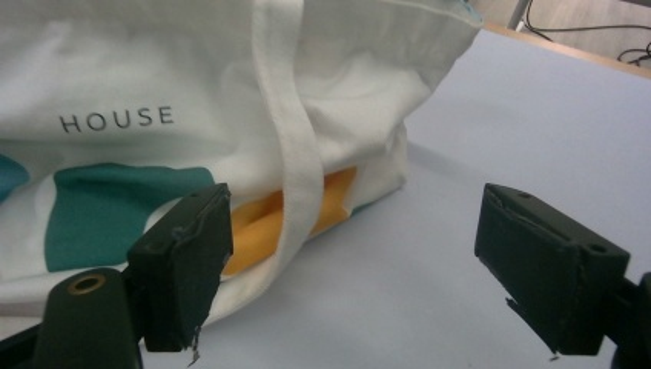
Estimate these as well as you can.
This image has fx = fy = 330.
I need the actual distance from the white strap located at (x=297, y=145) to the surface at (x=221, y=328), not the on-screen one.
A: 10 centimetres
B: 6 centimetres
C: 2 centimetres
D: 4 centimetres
A
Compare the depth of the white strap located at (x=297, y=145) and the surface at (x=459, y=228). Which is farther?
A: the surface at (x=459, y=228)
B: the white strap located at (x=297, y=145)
A
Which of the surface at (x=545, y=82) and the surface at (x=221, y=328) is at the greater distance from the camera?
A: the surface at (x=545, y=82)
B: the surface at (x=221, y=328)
A
